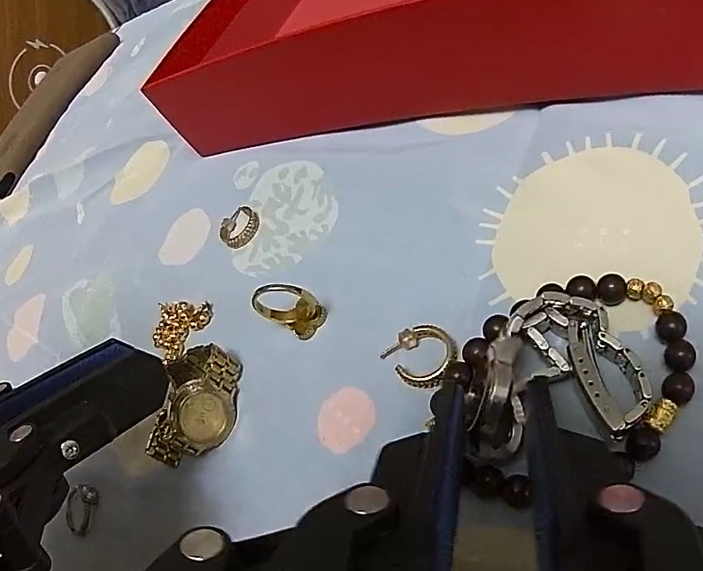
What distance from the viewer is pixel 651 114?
147 millimetres

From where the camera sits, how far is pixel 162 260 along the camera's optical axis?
238 millimetres

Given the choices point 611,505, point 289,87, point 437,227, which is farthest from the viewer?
point 289,87

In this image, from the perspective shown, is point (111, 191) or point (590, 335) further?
point (111, 191)

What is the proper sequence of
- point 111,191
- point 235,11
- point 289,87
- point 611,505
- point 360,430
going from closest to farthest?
point 611,505, point 360,430, point 289,87, point 235,11, point 111,191

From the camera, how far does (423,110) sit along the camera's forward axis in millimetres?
191

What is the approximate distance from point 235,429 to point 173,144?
0.185 metres

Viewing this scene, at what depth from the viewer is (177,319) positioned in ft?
0.693

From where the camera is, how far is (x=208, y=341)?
19.7 cm

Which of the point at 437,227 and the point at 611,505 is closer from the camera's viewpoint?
the point at 611,505

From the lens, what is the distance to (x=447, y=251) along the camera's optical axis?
6.38 inches

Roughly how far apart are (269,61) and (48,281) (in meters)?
0.206

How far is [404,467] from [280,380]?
3.29 inches

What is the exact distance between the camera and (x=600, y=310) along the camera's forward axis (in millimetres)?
125

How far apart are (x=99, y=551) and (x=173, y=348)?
87 millimetres

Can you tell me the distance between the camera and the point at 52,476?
112 mm

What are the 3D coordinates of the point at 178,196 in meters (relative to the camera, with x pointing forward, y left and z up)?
(0.258, 0.087, 0.041)

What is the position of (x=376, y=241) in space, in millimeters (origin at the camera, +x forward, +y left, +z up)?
(179, -8, 14)

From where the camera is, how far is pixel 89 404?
131 mm

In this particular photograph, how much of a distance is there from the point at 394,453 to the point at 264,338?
3.68 inches

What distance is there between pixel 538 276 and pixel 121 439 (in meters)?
0.166

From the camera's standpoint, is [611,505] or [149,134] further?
[149,134]

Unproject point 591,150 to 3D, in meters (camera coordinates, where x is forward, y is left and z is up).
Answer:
(0.153, -0.073, 0.042)
